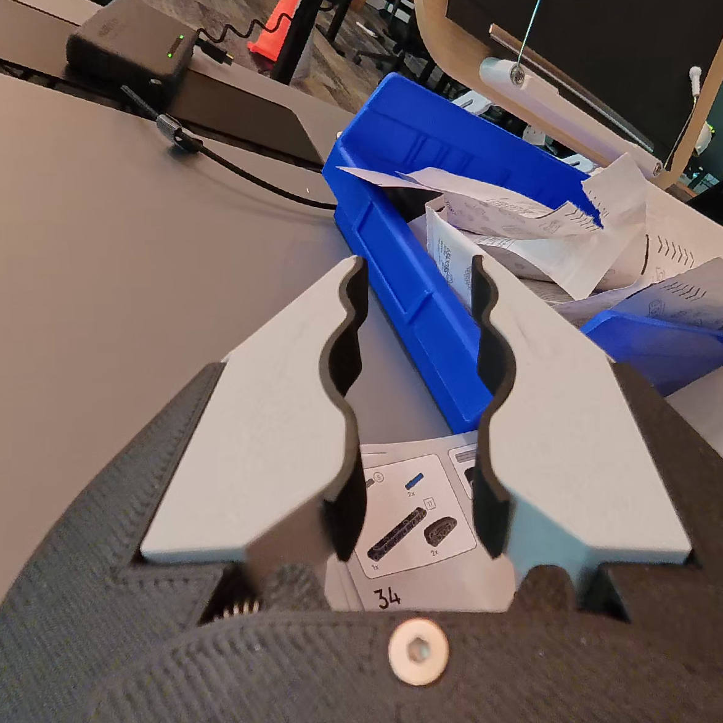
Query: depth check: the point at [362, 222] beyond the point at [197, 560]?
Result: yep
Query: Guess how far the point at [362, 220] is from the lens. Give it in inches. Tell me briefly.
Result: Depth: 11.3 inches.
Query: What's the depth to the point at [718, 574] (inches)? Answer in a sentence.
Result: The point at [718, 574] sits about 2.3 inches away.
